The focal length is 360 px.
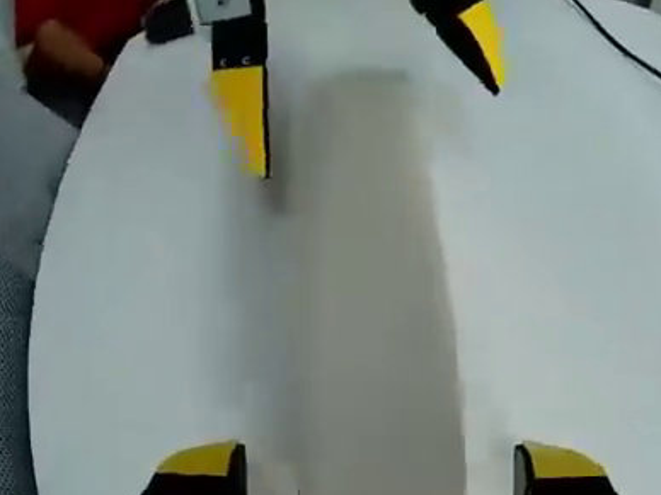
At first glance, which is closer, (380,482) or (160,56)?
(380,482)

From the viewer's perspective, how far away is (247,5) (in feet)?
0.394

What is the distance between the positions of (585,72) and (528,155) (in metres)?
0.155

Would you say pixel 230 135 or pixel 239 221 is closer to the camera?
pixel 239 221

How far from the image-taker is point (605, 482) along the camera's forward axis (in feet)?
0.182

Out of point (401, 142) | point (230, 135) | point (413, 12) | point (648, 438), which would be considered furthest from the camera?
point (413, 12)

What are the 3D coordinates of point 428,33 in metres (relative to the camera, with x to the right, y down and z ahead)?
(0.079, -0.192, 0.268)

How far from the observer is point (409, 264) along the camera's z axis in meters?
0.161

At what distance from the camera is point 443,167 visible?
18.9 cm

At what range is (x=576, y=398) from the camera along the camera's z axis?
0.120 meters

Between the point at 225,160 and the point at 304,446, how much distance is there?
0.166 m

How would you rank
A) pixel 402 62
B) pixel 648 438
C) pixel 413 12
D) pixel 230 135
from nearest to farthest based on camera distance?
pixel 648 438
pixel 230 135
pixel 402 62
pixel 413 12

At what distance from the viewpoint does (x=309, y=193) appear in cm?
19.0

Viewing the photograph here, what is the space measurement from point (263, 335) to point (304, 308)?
0.022 metres

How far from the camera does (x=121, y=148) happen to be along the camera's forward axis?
24.1cm

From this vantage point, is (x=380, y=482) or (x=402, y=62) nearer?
(x=380, y=482)

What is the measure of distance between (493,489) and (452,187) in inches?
5.79

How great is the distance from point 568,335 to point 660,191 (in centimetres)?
14.5

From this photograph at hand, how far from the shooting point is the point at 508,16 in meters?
0.288

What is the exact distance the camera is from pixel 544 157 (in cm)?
18.6

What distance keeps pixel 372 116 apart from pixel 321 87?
52 mm

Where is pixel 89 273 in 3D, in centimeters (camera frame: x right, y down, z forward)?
(-15.1, 1.1, 18.7)

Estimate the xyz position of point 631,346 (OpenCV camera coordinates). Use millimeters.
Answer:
(146, 45, 126)
